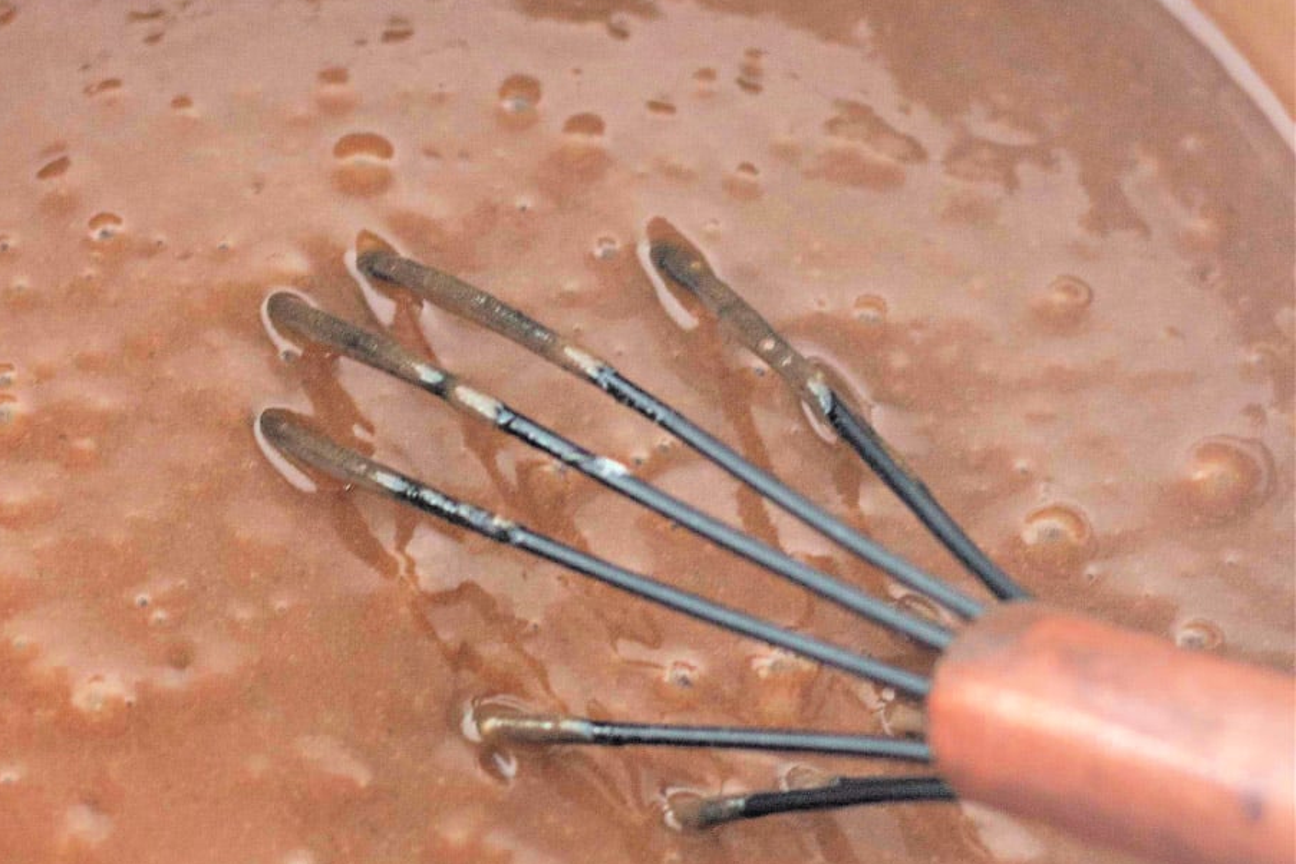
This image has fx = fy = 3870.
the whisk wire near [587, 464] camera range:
42 cm
